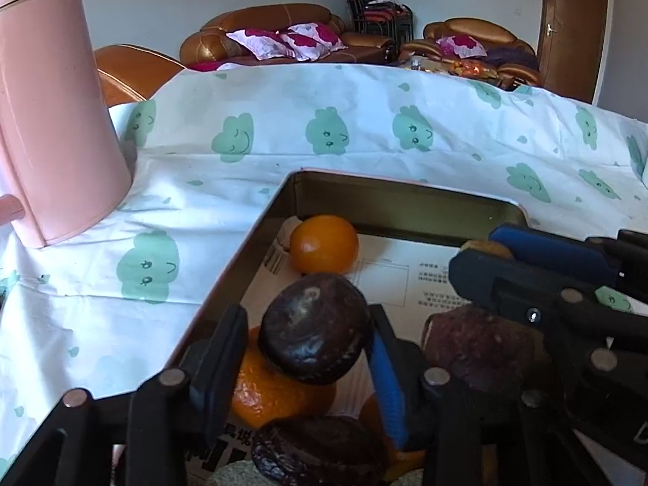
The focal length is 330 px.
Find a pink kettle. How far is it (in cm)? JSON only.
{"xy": [62, 145], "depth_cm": 21.1}
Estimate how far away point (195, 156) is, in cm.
31.6
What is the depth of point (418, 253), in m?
0.208
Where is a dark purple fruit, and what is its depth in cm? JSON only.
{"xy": [314, 332], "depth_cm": 9.5}
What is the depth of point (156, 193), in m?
0.269
